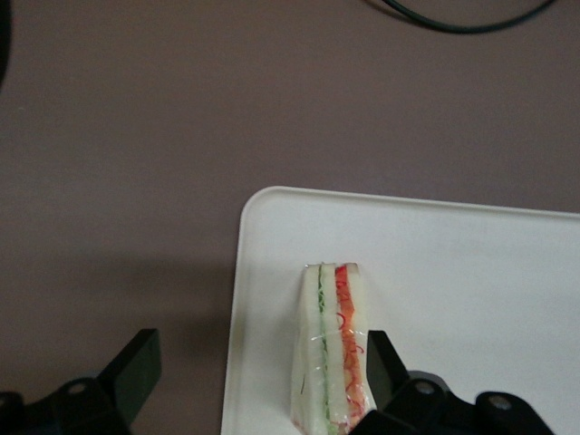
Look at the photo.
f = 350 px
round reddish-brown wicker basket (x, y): not in this picture
the sandwich seen at [333, 350] to the spot at [207, 101] straight line: 25.2 cm
